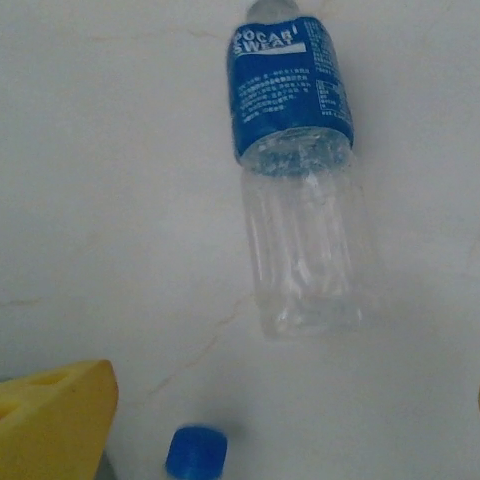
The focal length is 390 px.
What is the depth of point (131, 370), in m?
0.260
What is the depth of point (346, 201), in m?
0.236
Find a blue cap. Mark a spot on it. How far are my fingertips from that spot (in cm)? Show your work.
Where the fingertips would meet: at (298, 380), depth ~ 9.4 cm
Blue cap: at (195, 452), depth ~ 19.9 cm
Forward = object depth - fingertip depth = 19.9 - 9.4 = 10.5 cm
Right of the fingertips ~ -5.1 cm
Down from the fingertips ~ 7.5 cm
Total distance = sqrt(forward**2 + right**2 + down**2) = sqrt(10.5**2 + (-5.1)**2 + 7.5**2) = 13.9 cm
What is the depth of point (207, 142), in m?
0.266
